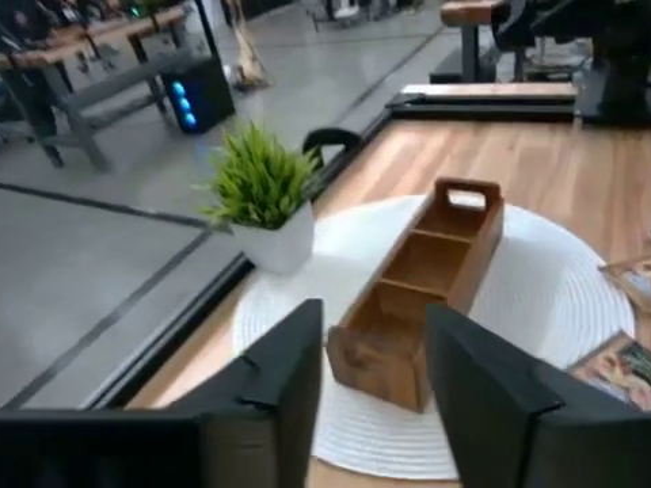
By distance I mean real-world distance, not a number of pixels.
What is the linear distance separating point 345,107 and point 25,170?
9.222ft

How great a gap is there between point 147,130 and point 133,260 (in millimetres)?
2168

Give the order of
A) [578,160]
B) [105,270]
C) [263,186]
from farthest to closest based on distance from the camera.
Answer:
[105,270] > [578,160] > [263,186]

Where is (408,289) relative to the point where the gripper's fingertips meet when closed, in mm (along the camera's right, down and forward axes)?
(57, 19, 266)

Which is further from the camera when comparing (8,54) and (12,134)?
(12,134)

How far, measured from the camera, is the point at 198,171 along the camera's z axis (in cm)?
309.7

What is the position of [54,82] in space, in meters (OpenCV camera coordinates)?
(-2.026, -1.214, 3.350)

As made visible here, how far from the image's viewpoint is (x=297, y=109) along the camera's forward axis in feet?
11.79

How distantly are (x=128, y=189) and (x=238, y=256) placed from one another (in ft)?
9.46

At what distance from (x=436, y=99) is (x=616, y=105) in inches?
11.59

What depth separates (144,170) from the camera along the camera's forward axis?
3307 millimetres

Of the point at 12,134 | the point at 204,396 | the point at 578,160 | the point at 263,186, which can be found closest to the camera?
the point at 204,396

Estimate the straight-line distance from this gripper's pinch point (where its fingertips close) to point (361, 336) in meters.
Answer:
0.23

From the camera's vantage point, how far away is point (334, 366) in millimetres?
359

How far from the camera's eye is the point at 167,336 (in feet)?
1.45

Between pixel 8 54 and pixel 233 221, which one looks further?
pixel 8 54

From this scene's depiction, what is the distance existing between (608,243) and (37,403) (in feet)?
6.23

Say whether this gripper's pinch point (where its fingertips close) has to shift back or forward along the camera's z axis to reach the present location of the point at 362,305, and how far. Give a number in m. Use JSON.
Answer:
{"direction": "forward", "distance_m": 0.260}

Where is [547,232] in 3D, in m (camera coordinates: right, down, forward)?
(0.241, -0.012, 0.467)

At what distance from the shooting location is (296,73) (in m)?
4.40

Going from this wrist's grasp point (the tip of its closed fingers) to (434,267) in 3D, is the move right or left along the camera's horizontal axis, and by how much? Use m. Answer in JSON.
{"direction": "right", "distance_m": 0.097}

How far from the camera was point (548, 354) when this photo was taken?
346 mm

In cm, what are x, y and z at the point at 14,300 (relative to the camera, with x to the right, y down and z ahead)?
(-155.4, 28.2, 223.1)

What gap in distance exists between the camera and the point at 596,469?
4.7cm

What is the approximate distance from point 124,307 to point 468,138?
1.79 meters

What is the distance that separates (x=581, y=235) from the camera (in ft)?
1.50
